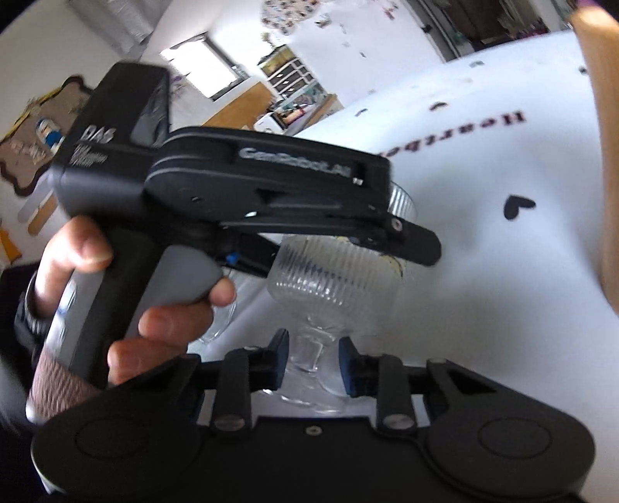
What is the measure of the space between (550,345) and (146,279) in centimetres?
19.2

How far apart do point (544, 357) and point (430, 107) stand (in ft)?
1.295

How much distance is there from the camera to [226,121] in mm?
2297

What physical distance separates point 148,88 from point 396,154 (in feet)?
0.984

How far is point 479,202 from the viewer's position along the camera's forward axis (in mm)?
196

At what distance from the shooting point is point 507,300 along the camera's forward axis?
0.137 m

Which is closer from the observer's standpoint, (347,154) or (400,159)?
(347,154)

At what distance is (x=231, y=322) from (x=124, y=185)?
25.5 centimetres

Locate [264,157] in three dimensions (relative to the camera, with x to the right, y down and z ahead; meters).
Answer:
(-0.015, -0.032, 0.079)

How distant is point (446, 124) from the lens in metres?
0.303

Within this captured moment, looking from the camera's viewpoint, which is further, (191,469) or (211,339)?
(211,339)

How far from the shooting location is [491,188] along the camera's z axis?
19.5cm

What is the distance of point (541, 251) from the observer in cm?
13.7

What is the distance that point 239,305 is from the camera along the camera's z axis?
13.26 inches

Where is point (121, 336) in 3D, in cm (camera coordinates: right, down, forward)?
(-8.4, 2.9, 10.1)

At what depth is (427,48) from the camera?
173.6 centimetres

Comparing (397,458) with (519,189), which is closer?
(397,458)
